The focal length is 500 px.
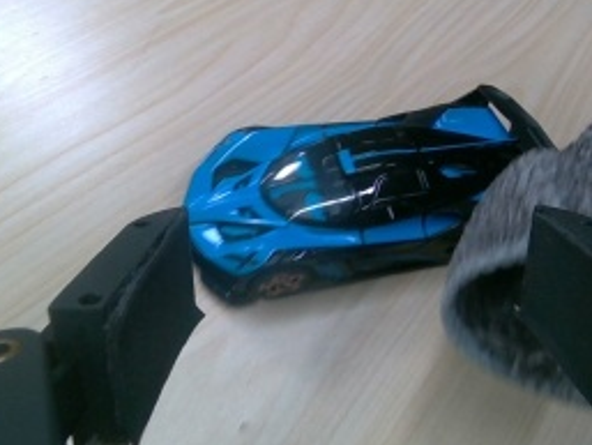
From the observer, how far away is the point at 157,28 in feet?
0.904

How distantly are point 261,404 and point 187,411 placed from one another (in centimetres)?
2.4

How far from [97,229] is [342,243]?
9.8 centimetres

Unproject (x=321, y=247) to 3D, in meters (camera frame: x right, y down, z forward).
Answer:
(0.009, 0.009, 0.177)

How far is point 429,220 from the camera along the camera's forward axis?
0.185 meters

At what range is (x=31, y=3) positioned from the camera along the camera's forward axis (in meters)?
0.278

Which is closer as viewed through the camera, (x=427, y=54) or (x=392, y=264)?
(x=392, y=264)

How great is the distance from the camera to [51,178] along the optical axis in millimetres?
213

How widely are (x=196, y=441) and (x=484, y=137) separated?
0.161 meters

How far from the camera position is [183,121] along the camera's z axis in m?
0.238

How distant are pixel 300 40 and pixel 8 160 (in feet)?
0.529

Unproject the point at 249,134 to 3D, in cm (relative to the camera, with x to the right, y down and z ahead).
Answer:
(-1.8, -3.6, 20.2)

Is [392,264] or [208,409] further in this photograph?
[392,264]

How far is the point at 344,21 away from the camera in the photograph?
0.295 metres

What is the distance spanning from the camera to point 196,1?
0.293 metres

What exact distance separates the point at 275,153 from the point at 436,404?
111 millimetres

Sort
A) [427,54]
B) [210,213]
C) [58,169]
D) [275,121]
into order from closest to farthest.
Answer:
[210,213] < [58,169] < [275,121] < [427,54]

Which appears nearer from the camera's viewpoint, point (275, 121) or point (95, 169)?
point (95, 169)

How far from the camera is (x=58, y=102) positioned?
23.8 cm

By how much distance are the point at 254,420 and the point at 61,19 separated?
0.775 feet

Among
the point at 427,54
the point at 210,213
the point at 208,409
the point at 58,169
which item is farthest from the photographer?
the point at 427,54

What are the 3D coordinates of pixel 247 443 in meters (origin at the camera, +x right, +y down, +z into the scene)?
(-0.015, 0.070, 0.161)

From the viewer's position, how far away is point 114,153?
0.224 metres
